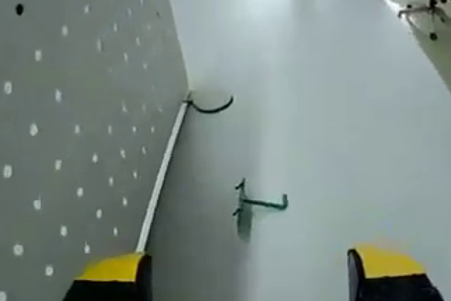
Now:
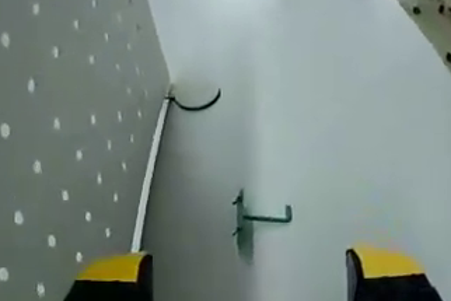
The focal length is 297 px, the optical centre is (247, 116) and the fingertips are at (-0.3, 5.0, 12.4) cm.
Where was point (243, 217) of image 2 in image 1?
[243, 200]
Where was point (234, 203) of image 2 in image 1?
[236, 188]
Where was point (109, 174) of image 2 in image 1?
[121, 178]
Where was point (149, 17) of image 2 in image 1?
[173, 29]
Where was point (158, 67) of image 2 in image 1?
[179, 74]
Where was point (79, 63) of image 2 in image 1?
[102, 76]
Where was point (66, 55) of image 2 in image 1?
[89, 71]
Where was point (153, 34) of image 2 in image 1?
[176, 43]
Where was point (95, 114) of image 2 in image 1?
[113, 122]
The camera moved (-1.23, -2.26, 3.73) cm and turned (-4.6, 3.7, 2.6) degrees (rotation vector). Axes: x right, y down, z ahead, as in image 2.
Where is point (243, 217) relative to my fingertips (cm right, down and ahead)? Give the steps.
Same point in image 1: (243, 200)
Lens distortion: small
Corrected for the turn = (243, 200) rotated by (4.6, -3.7, -2.6) degrees = (227, 175)
Shift in y = 175 - 217 = -42 px
Pixels from centre = 175 - 116 = 59 px
Depth = (focal length * move down - pixels from centre * move ahead) / shift = (297 * (-2.26) - 59 * 3.73) / (-42) = (-671.22 - 220.07) / (-42) = -891.29 / (-42) = 21.2 cm
Right of the camera ≈ -0.2 cm
Down from the camera ≈ 7.5 cm
From the fingertips = (right, down, depth) - fingertips = (-0.2, 7.5, 21.2) - (-0.3, 5.0, 12.4) = (0.1, 2.5, 8.8) cm
Is that point where the fingertips would close? no
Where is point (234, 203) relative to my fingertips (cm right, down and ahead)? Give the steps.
Same point in image 1: (236, 188)
Lens distortion: small
Corrected for the turn = (236, 188) rotated by (4.6, -3.7, -2.6) degrees = (220, 164)
Shift in y = 164 - 203 = -39 px
Pixels from centre = 164 - 116 = 48 px
Depth = (focal length * move down - pixels from centre * move ahead) / shift = (297 * (-2.26) - 48 * 3.73) / (-39) = (-671.22 - 179.04) / (-39) = -850.26 / (-39) = 21.8 cm
Right of the camera ≈ -1.0 cm
Down from the camera ≈ 6.6 cm
From the fingertips = (right, down, depth) - fingertips = (-1.0, 6.6, 21.8) - (-0.3, 5.0, 12.4) = (-0.7, 1.6, 9.4) cm
Is that point where the fingertips would close? no
